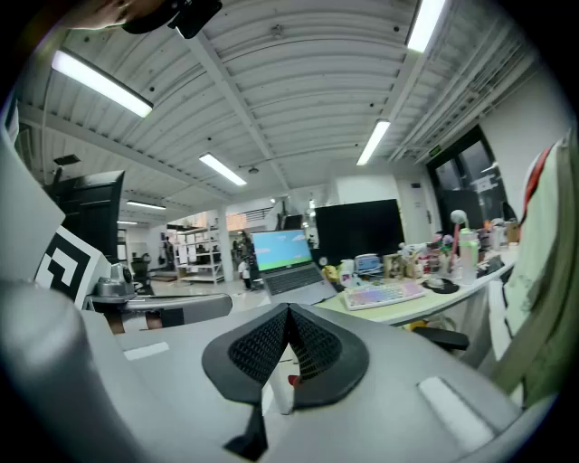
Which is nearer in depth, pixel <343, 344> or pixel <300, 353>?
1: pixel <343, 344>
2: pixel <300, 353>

1

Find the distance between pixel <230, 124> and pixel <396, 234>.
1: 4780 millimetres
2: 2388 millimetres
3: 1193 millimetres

2

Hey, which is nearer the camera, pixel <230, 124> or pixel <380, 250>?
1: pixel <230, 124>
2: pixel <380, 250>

2

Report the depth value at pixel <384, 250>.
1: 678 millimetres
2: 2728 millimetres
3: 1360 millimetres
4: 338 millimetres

1

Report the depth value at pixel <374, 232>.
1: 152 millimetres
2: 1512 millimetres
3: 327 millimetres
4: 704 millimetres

4

